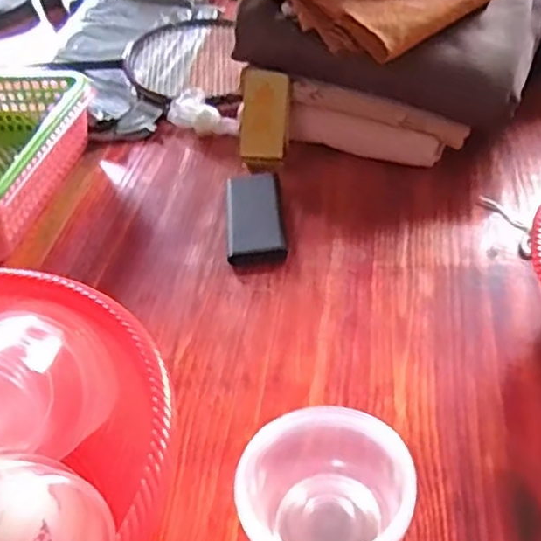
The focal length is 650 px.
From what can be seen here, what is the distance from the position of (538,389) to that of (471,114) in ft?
1.171

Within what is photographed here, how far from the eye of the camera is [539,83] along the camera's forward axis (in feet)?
2.992

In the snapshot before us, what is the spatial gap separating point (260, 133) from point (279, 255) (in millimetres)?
202

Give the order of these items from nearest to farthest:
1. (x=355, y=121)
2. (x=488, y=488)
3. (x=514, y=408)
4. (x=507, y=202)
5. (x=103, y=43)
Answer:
(x=488, y=488) < (x=514, y=408) < (x=507, y=202) < (x=355, y=121) < (x=103, y=43)

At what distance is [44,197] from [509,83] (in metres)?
0.553

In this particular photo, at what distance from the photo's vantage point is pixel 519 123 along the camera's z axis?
2.790ft

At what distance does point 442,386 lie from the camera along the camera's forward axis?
1.795ft

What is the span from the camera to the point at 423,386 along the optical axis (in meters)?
0.550

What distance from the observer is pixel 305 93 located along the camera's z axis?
0.814 m

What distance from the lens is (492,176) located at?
767 mm

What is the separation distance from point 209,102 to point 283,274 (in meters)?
0.350

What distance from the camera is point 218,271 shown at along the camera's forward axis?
2.275 ft

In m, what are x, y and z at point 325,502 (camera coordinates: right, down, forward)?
(0.041, 0.174, 0.469)

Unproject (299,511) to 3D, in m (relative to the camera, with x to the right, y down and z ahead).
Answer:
(0.021, 0.177, 0.460)

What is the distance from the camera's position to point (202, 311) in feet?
2.137

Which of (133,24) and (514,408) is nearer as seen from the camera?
(514,408)

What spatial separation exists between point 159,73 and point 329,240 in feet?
1.504

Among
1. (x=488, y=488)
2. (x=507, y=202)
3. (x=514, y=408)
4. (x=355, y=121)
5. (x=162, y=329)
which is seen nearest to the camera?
(x=488, y=488)

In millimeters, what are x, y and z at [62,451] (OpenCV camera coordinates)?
(-153, 134, 476)

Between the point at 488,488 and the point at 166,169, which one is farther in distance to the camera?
the point at 166,169

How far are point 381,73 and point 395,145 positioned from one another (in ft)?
0.273

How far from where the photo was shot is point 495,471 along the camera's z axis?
0.481m

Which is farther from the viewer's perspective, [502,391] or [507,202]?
[507,202]
